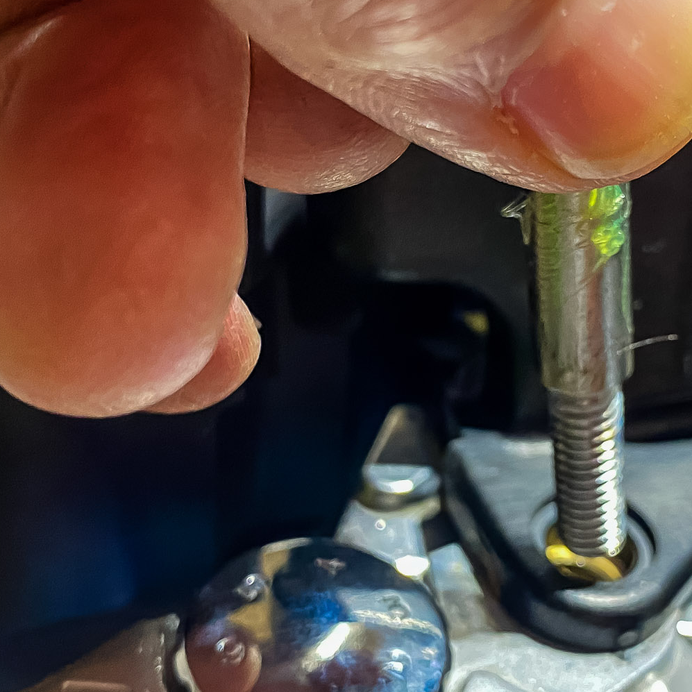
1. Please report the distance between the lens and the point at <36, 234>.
Approx. 9.6 centimetres.
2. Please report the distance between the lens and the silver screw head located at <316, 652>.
Approx. 12.6 centimetres.
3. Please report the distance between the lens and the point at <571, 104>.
Approx. 9.5 centimetres.
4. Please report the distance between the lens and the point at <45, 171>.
Approx. 9.7 centimetres.
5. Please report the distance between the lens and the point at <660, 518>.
Approx. 14.7 centimetres.
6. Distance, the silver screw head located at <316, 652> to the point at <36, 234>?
Approx. 4.7 centimetres.
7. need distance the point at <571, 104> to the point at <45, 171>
Approx. 3.4 centimetres.
